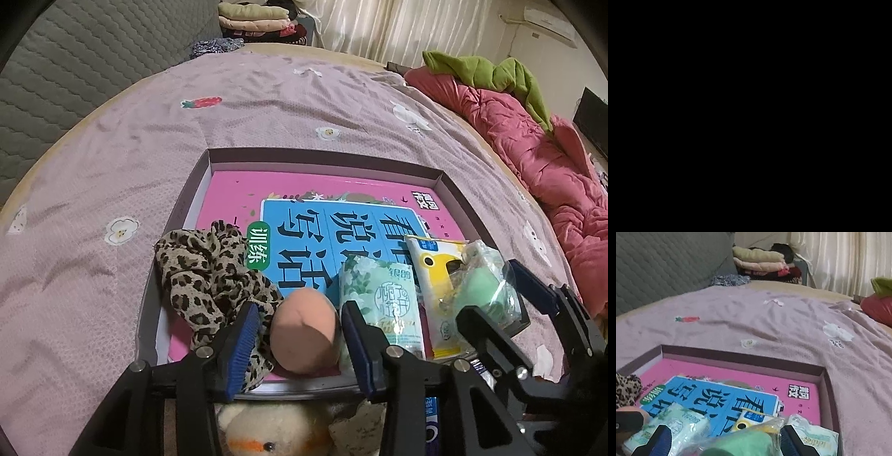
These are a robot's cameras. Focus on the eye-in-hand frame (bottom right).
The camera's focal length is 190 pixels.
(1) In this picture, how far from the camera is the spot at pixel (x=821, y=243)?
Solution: 87.8 in
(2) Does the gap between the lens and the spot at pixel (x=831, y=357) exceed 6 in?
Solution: yes
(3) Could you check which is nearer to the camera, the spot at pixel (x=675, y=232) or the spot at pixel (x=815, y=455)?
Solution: the spot at pixel (x=815, y=455)
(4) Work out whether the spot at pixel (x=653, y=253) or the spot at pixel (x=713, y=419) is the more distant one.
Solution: the spot at pixel (x=653, y=253)
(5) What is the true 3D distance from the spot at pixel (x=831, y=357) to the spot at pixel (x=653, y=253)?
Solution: 36.7 in
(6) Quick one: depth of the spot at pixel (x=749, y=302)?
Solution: 27.1 in
